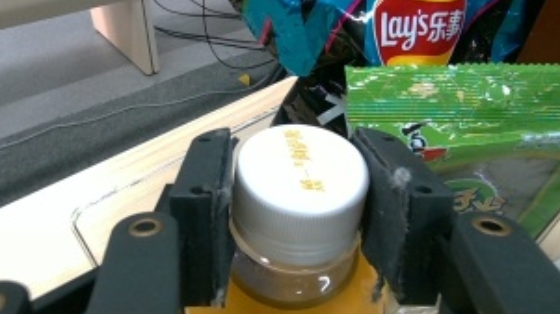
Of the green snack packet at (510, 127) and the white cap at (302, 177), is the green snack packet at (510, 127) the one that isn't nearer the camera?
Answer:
yes
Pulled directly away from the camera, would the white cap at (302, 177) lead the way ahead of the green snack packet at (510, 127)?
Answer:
no
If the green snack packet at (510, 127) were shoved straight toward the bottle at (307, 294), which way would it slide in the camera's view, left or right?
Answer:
left
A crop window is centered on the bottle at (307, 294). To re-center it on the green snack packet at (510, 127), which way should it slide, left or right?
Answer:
right
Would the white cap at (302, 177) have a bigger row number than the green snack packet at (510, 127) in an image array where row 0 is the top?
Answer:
yes
